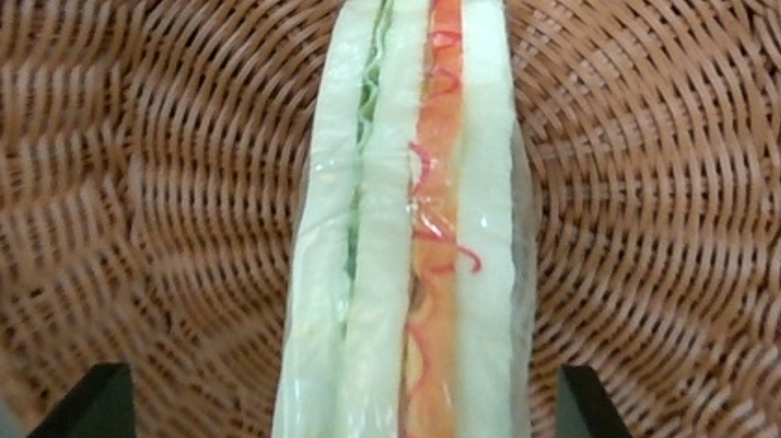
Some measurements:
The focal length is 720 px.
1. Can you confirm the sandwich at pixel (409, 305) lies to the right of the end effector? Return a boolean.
true
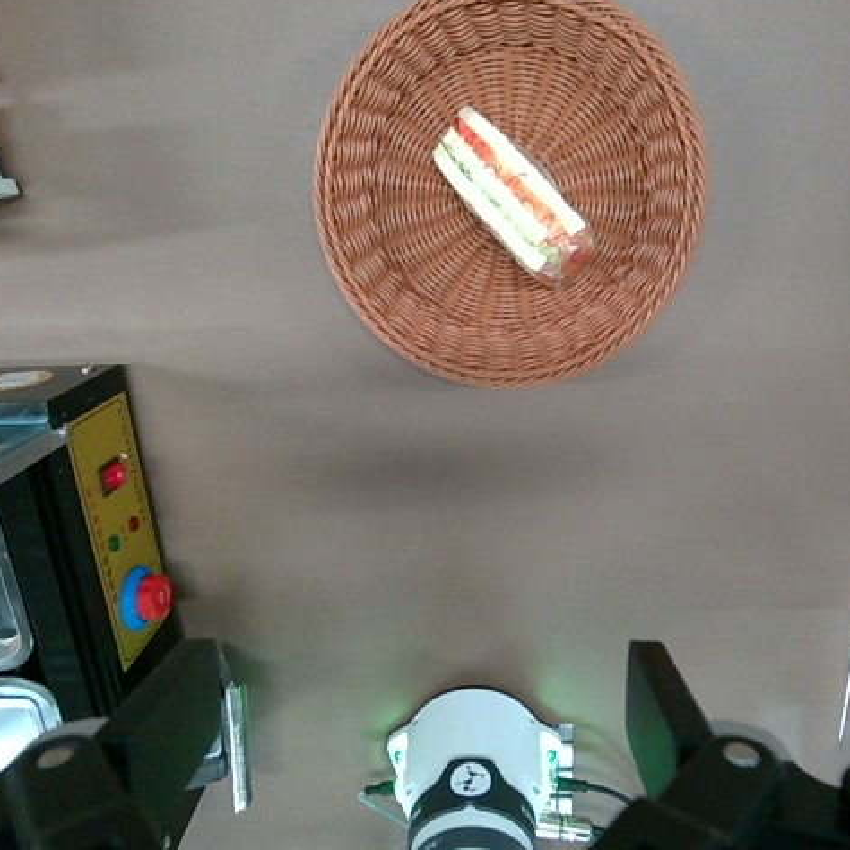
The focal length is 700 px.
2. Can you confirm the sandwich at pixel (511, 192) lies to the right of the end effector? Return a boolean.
true
